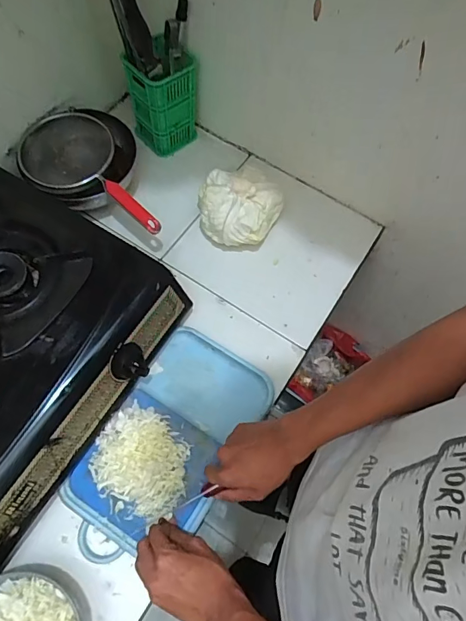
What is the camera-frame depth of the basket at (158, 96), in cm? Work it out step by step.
Edges: (154, 35), (176, 151)
Physical size parallel to the image plane ≈ 22.4 cm
Size in pixels = sqrt((176 - 154)^2 + (151 - 35)^2) = 118 px
Focal length ≈ 430 px
Depth = focal length * physical size / size in pixels = 430 * 22.4 / 118 = 81.6 cm
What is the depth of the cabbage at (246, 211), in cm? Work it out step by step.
Edges: (197, 206), (283, 206)
Physical size parallel to the image plane ≈ 15.3 cm
Size in pixels = 283 - 197 = 86 px
Depth = focal length * physical size / size in pixels = 430 * 15.3 / 86 = 76.5 cm
